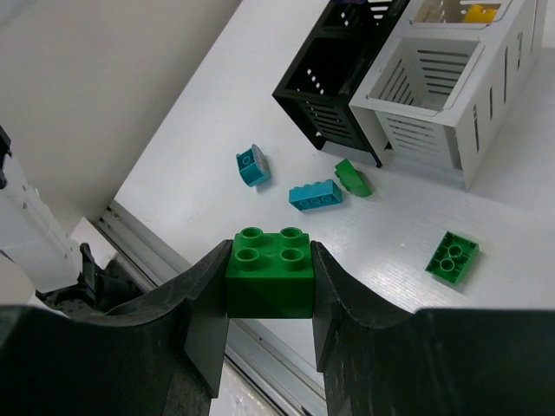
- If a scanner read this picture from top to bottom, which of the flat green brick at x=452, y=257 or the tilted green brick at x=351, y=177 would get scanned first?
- the tilted green brick
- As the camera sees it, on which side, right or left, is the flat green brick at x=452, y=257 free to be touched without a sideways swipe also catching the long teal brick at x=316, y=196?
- right
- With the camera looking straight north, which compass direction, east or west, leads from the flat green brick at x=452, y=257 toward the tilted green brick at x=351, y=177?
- west
